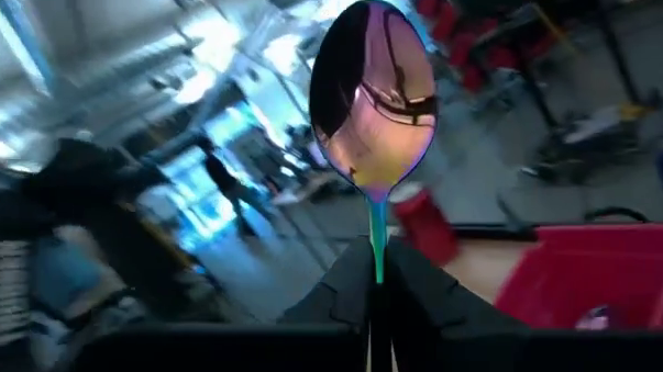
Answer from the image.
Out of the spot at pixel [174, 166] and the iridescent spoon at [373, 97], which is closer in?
The iridescent spoon at [373, 97].
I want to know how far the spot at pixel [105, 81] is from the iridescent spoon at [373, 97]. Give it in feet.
Approximately 15.8 ft.
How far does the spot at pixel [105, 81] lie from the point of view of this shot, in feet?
Approximately 13.3 ft.
